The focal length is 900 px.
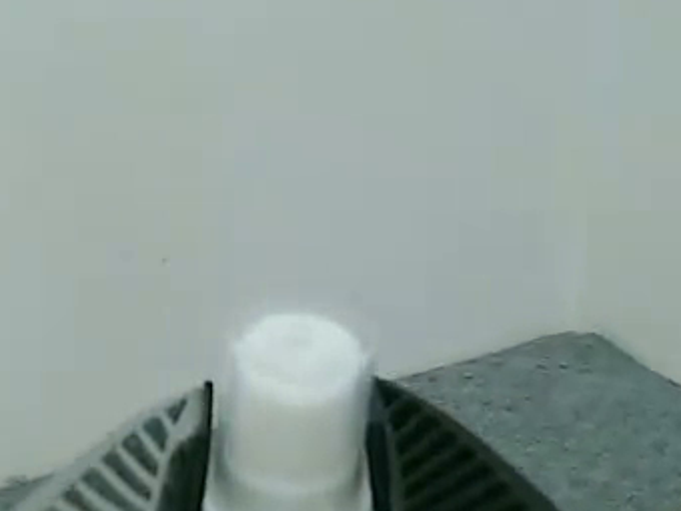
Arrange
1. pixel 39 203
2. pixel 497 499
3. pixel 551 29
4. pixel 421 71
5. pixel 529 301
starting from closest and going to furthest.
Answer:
pixel 497 499 → pixel 39 203 → pixel 421 71 → pixel 551 29 → pixel 529 301

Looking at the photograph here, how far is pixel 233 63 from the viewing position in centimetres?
57.0

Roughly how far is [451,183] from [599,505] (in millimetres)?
271

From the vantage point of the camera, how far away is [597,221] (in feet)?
2.828

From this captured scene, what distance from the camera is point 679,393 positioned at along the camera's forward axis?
0.781m

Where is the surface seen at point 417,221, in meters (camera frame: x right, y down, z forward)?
(0.061, -0.027, 0.719)

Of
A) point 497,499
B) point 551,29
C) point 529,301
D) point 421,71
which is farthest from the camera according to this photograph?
point 529,301

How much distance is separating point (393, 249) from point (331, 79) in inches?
6.09

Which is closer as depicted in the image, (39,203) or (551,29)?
(39,203)

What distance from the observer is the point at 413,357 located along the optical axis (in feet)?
2.516

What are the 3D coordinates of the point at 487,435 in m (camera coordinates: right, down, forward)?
(0.110, 0.135, 0.678)

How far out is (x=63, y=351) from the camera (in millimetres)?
557

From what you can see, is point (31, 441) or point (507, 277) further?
point (507, 277)

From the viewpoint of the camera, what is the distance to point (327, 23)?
1.990ft

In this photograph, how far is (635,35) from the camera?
0.796 metres

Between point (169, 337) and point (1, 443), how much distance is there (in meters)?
0.122

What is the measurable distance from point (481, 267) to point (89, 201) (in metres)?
0.372

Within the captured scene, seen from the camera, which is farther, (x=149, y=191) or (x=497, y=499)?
(x=149, y=191)

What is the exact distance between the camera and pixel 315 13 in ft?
1.961

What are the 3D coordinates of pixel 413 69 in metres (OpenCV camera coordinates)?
(0.054, -0.138, 0.668)

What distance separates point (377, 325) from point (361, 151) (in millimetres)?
149

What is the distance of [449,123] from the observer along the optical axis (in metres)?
0.709

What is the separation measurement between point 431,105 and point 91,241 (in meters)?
0.284
